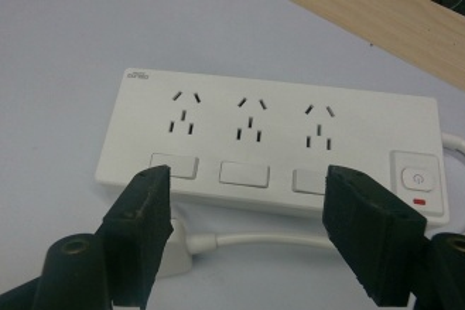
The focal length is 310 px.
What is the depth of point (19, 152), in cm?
22.6
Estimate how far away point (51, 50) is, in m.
0.256
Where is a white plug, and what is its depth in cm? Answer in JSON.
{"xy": [175, 245], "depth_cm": 16.5}
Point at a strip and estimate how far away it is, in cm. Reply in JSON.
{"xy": [274, 133], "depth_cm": 19.5}
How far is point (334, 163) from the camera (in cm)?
18.6
